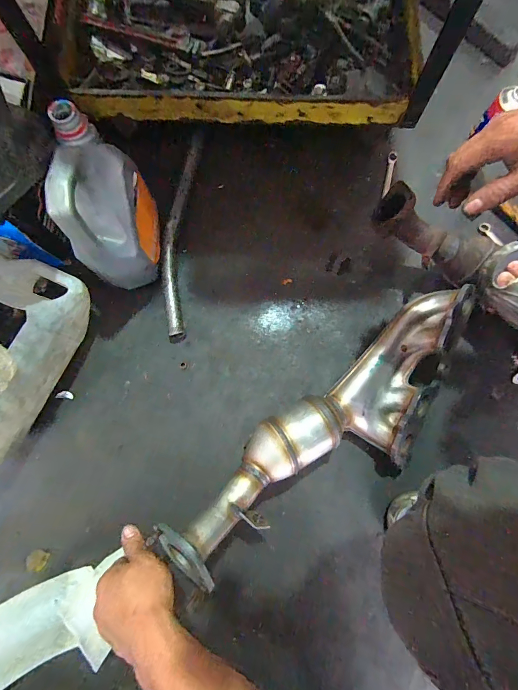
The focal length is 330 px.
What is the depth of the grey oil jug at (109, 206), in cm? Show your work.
Edge pixels: (48, 107), (157, 278)
True span ≈ 34.3 cm
Apparent span = sqrt((157 - 48)^2 + (278 - 107)^2) = 203 px
Distance = focal length * true span / apparent span = 330 * 34.3 / 203 = 55.8 cm
